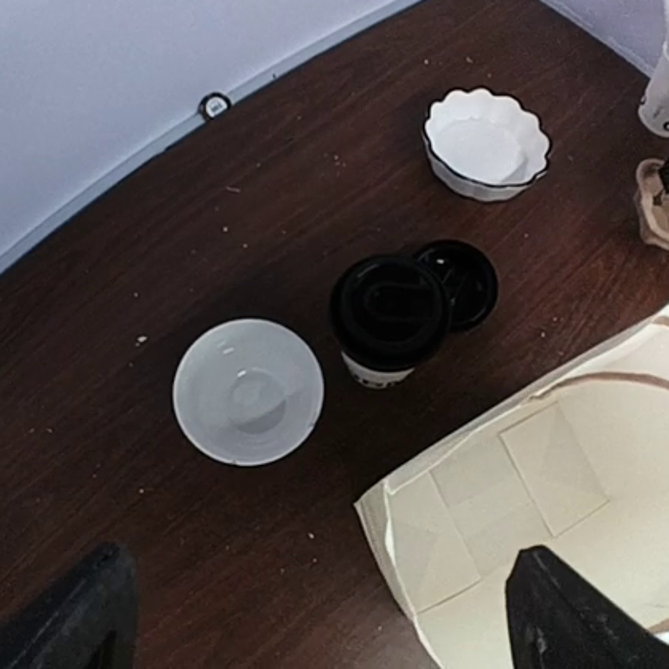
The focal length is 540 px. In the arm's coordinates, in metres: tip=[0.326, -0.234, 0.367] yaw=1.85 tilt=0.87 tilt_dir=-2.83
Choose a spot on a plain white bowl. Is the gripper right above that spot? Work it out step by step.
Plain white bowl: pixel (248, 388)
Where the gripper would land: (337, 550)
Error right in the image ~ -0.076 m
Error up in the image ~ 0.136 m
Image right, in the arm's axes = (cos(yaw), sin(yaw)) = (cos(1.85), sin(1.85)) = (-0.276, 0.961)
Image up, in the arm's axes = (-sin(yaw), cos(yaw)) = (-0.961, -0.276)
Move = error right * image right + error up * image up = -0.076 * (-0.276, 0.961) + 0.136 * (-0.961, -0.276) = (-0.110, -0.111) m
Goal = tip + move = (0.326, -0.234) + (-0.110, -0.111) = (0.216, -0.345) m
Distance to move = sqrt((-0.110)**2 + (-0.111)**2) = 0.156 m
Lined up (within 0.02 m)? 0.156 >= 0.02, so no
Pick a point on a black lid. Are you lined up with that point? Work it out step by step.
Black lid: pixel (390, 302)
Where the gripper would land: (337, 550)
Error right in the image ~ 0.038 m
Error up in the image ~ 0.168 m
Image right, in the arm's axes = (cos(yaw), sin(yaw)) = (cos(1.85), sin(1.85)) = (-0.276, 0.961)
Image up, in the arm's axes = (-sin(yaw), cos(yaw)) = (-0.961, -0.276)
Move = error right * image right + error up * image up = 0.038 * (-0.276, 0.961) + 0.168 * (-0.961, -0.276) = (-0.172, -0.010) m
Goal = tip + move = (0.326, -0.234) + (-0.172, -0.010) = (0.154, -0.244) m
Distance to move = sqrt((-0.172)**2 + (-0.010)**2) = 0.172 m
Lined up (within 0.02 m)? 0.172 >= 0.02, so no
